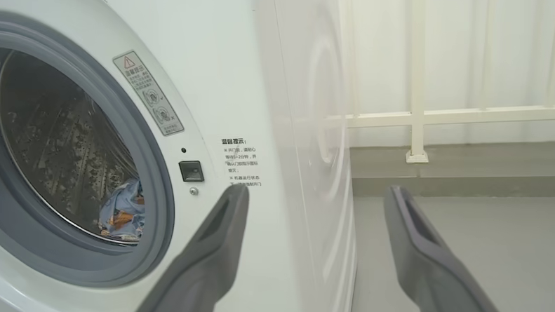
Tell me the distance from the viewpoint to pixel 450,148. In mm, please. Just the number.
1215
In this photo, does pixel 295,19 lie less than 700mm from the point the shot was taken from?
Yes
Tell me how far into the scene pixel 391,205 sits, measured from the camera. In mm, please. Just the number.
99
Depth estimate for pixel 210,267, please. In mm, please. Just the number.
78
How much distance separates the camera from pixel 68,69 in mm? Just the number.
330
